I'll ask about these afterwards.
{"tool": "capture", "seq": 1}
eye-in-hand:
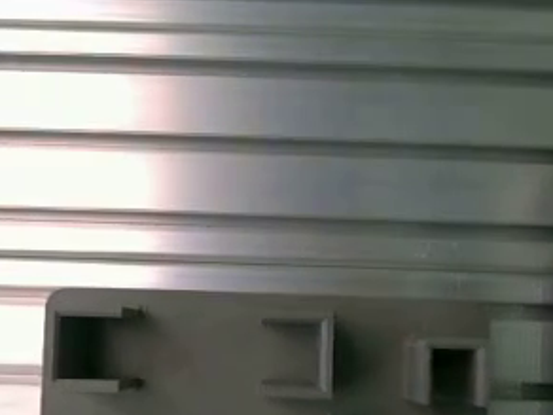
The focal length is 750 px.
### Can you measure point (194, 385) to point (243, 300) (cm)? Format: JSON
{"value_cm": 4.8}

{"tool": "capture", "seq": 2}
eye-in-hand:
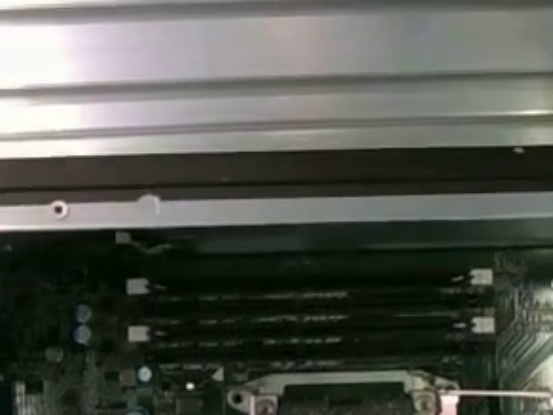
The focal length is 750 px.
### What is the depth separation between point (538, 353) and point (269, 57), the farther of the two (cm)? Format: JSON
{"value_cm": 4.9}

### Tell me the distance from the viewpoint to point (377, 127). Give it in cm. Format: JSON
{"value_cm": 37.0}

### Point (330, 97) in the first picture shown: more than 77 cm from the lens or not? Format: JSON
{"value": false}

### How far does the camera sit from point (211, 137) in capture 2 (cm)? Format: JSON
{"value_cm": 37.1}

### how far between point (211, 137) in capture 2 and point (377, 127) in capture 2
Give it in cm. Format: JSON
{"value_cm": 8.1}

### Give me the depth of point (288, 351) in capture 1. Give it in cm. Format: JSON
{"value_cm": 36.4}

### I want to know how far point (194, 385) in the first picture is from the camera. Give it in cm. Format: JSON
{"value_cm": 36.2}

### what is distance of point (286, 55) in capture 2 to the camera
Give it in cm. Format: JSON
{"value_cm": 37.7}

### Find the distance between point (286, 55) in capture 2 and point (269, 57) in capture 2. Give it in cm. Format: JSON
{"value_cm": 0.8}

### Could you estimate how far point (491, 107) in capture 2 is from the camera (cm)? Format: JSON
{"value_cm": 37.1}

